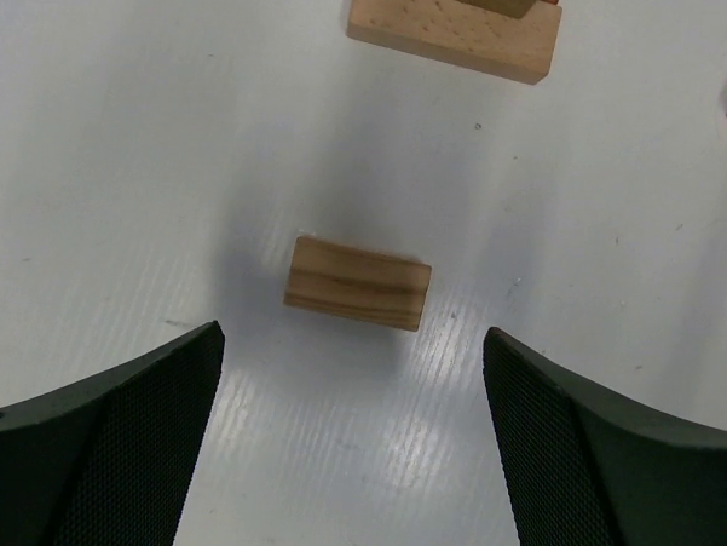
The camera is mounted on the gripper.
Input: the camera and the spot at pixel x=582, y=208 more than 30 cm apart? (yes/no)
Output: No.
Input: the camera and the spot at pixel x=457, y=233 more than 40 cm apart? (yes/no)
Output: No.
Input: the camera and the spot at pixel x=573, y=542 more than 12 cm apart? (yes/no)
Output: No.
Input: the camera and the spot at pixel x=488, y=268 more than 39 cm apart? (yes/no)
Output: No.
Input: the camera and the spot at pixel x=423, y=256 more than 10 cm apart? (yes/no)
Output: Yes.
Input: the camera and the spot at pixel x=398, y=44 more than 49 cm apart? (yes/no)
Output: No.
